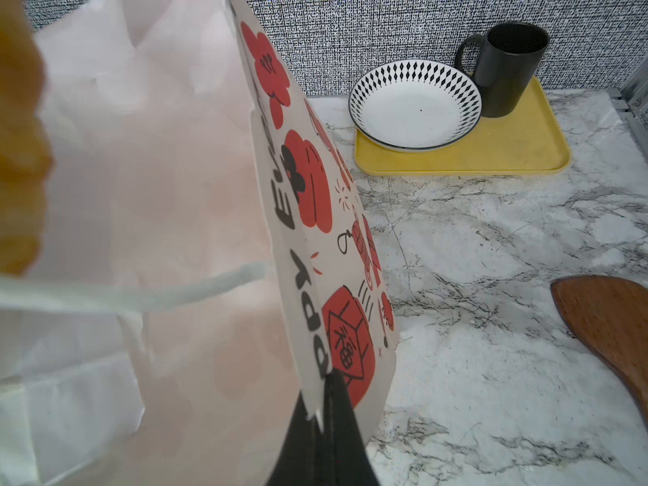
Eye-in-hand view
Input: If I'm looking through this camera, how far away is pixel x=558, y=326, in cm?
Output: 31.6
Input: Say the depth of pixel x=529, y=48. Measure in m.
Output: 0.413
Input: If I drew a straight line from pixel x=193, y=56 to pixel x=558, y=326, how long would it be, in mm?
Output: 418
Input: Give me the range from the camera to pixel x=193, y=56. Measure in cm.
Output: 13.3
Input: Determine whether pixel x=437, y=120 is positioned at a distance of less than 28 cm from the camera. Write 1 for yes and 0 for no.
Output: 0
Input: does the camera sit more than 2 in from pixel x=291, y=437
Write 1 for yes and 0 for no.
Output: 1
